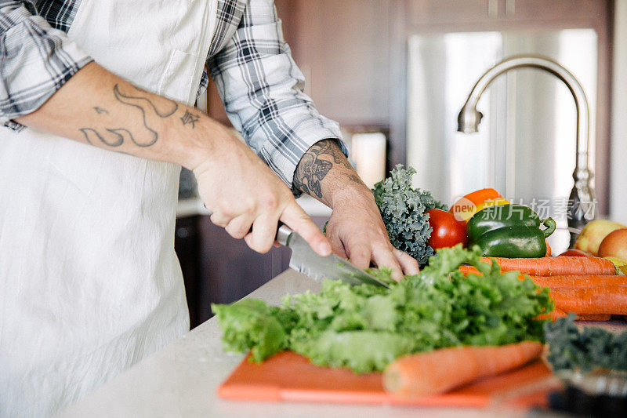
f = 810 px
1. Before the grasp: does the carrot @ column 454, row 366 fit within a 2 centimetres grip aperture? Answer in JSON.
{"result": false}
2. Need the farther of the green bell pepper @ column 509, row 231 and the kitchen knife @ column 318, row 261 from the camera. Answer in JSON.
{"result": "green bell pepper"}
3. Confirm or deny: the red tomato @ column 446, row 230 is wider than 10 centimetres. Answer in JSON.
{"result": false}
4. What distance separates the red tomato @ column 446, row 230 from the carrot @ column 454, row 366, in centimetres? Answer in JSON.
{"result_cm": 55.2}
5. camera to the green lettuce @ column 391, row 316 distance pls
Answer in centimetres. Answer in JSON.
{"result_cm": 75.8}
